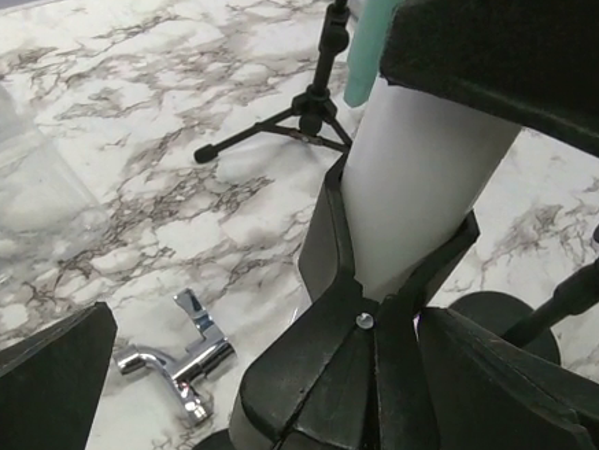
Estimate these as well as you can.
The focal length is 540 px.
Less than 0.07 meters from the camera: is that where the spot at (x=357, y=432) is?
[A] No
[B] Yes
A
How far does the camera sit from the spot at (x=56, y=106)?
[A] 0.532 meters
[B] 0.296 meters
A
What is the distance between the spot at (x=507, y=375) and the spot at (x=56, y=106), measured point to point?
[A] 0.923 meters
[B] 0.313 meters
[C] 0.538 meters
C
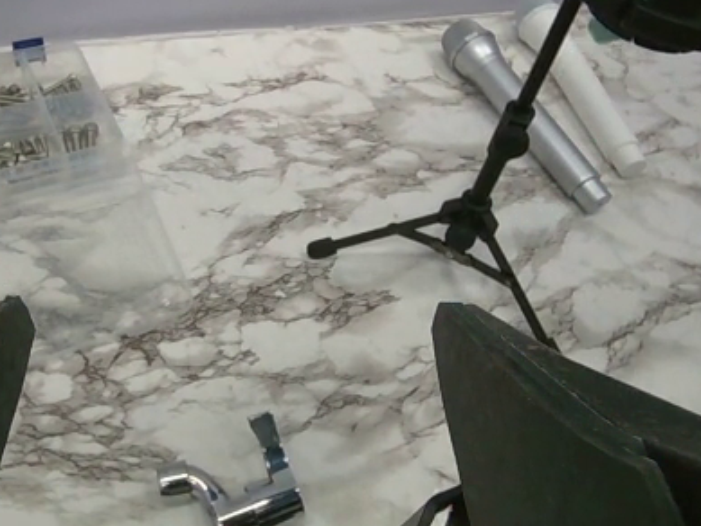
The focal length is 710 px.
Less than 0.3 meters from the camera: is that where the spot at (x=559, y=128) is?
[A] Yes
[B] No
B
How far does the camera sit from the spot at (x=674, y=117)?
[A] 2.630 meters
[B] 0.764 meters
[C] 1.417 meters
[D] 4.880 meters
B
What is the distance between the spot at (x=462, y=290) and the spot at (x=665, y=492), measured point to point?
[A] 0.105 meters
[B] 0.502 meters
[C] 0.048 meters
[D] 0.229 meters
B
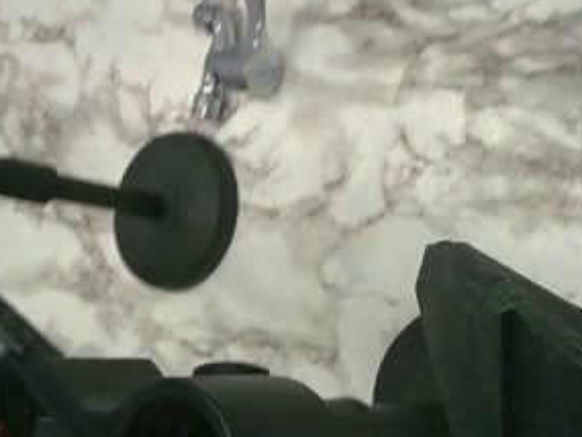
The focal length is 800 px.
Less than 0.25 meters from the camera: is that where the spot at (x=215, y=323) is?
[A] No
[B] Yes
A
How far does the camera sit from the spot at (x=560, y=403)?
[A] 0.366 meters
[B] 0.093 meters
[C] 0.728 meters
[D] 0.184 meters
B
What is the distance between the spot at (x=370, y=299) and the spot at (x=215, y=323), measured point to point?
[A] 0.055 meters
[B] 0.117 meters
[C] 0.251 meters
B
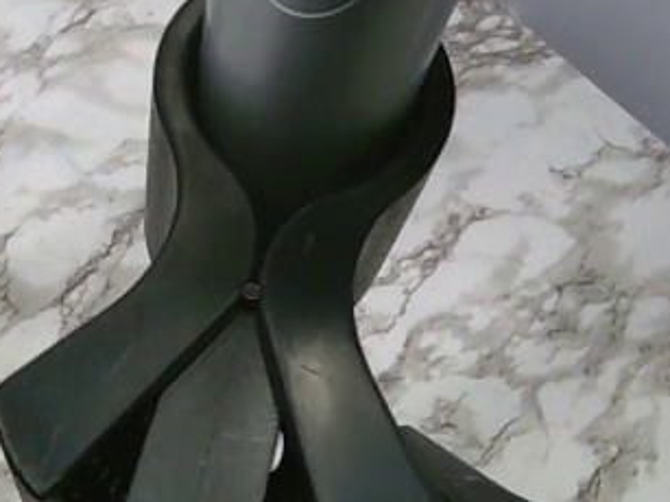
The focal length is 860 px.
Less than 0.2 meters from the camera: is that where the spot at (x=542, y=487) is?
[A] No
[B] Yes
A
How far does the camera sit from the spot at (x=190, y=129)?
[A] 0.123 meters
[B] 0.082 meters
A
What is the distance between the spot at (x=657, y=455) and the spot at (x=609, y=164), measured point to point?
[A] 0.094 meters
[B] 0.446 meters
[C] 0.970 meters
[D] 0.205 meters
D
